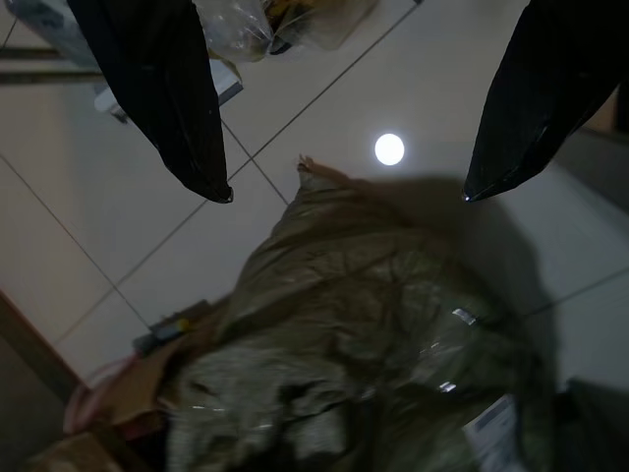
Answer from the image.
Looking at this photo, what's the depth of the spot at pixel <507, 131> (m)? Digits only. 0.093
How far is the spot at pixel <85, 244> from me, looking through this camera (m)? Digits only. 0.901
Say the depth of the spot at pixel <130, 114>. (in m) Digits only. 0.079
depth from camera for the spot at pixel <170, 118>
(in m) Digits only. 0.076
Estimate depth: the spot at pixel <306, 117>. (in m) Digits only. 0.715
